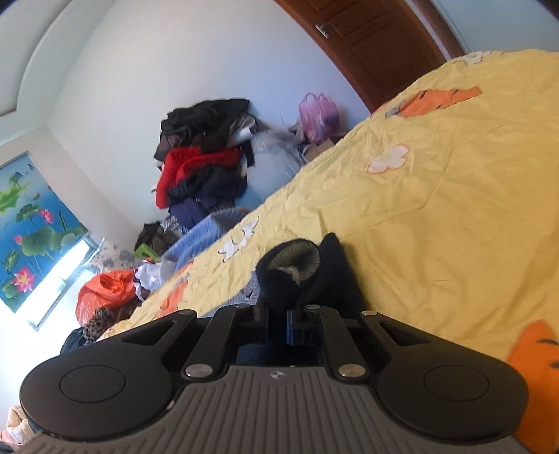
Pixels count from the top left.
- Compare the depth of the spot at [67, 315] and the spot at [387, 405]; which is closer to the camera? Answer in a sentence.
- When the spot at [67, 315] and the spot at [387, 405] are compared by distance to the camera, the closer is the spot at [387, 405].
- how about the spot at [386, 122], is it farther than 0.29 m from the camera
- yes
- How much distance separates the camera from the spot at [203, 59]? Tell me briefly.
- The spot at [203, 59] sits 1.72 m from the camera.
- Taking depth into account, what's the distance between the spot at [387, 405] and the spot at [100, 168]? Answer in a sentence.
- Measured point to point, the spot at [387, 405] and the spot at [100, 168] are 3.10 m apart.
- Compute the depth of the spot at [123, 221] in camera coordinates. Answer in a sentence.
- The distance between the lens and the spot at [123, 221] is 2.60 m.
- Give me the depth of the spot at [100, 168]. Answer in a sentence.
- In this image, the depth of the spot at [100, 168] is roughly 2.32 m.
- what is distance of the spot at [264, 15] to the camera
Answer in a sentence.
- From where the picture was taken, the spot at [264, 15] is about 1.51 m away.
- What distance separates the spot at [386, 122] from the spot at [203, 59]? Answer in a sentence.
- The spot at [203, 59] lies at a distance from the spot at [386, 122] of about 1.99 m.
